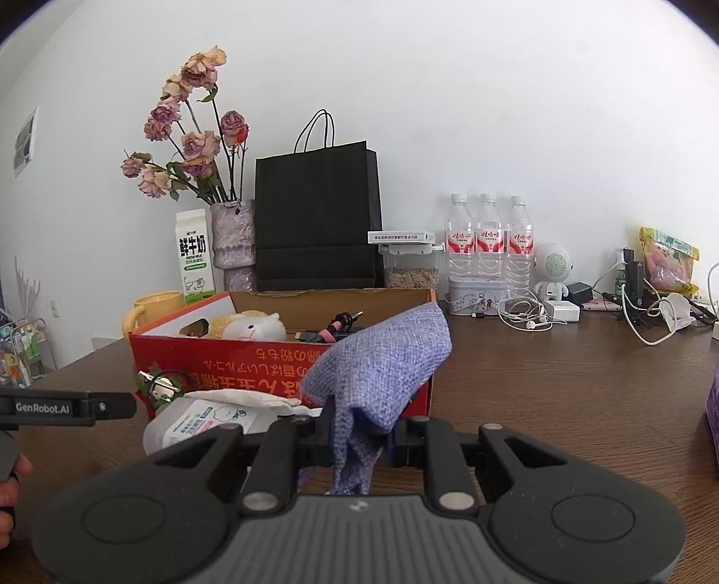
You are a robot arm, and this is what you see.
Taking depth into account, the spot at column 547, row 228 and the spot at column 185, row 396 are 72 centimeters apart.
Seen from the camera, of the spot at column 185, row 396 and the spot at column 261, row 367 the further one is the spot at column 261, row 367.
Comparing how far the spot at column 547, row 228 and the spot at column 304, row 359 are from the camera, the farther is the spot at column 547, row 228.
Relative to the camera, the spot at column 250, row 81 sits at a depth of 66 centimeters.
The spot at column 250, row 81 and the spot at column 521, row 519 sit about 96 centimeters from each other.
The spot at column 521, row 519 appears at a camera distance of 5 centimeters.
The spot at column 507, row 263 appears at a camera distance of 62 centimeters.
